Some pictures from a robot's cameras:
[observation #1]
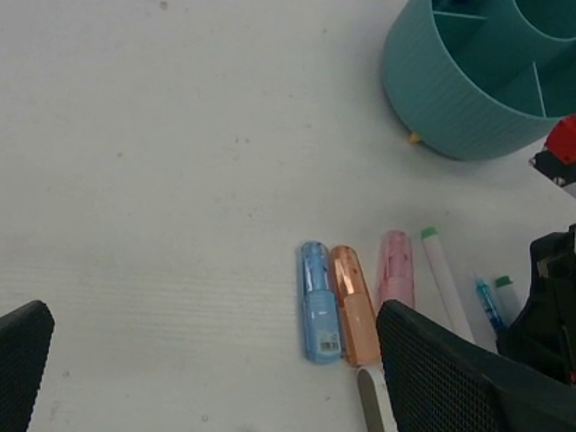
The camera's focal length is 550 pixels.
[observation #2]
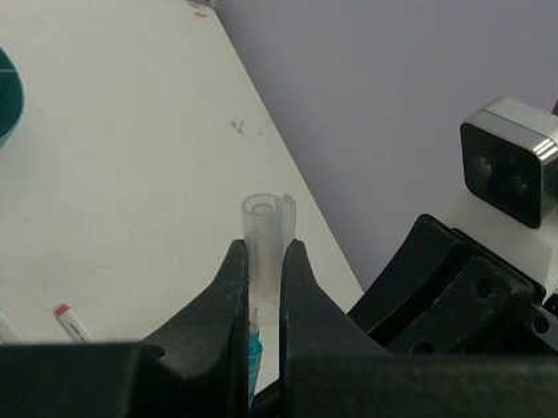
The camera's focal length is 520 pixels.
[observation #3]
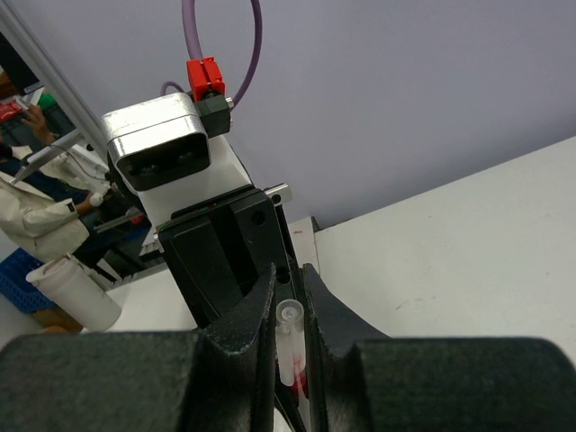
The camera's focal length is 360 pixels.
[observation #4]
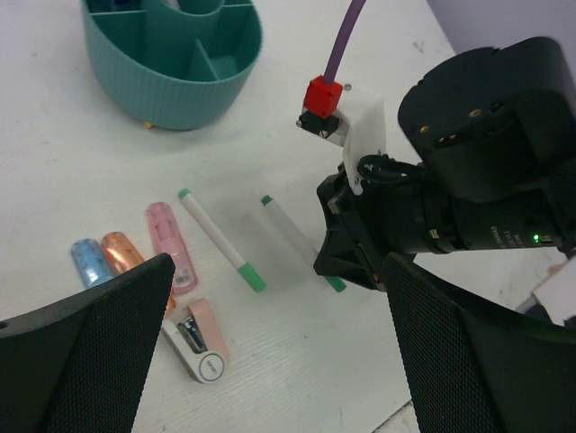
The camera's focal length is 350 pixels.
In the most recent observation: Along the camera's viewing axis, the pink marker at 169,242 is 31.0 centimetres out.
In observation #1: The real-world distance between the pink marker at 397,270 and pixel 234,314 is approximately 12.5 centimetres.
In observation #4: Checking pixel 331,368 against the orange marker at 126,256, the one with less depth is the orange marker at 126,256.
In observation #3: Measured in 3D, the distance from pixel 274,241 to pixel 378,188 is 62.4 centimetres.
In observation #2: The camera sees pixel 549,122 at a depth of 19.4 centimetres.
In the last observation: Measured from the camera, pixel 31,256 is 27.3 centimetres away.
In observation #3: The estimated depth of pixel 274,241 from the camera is 18.5 centimetres.
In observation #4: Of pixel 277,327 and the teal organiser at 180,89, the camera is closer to the teal organiser at 180,89.
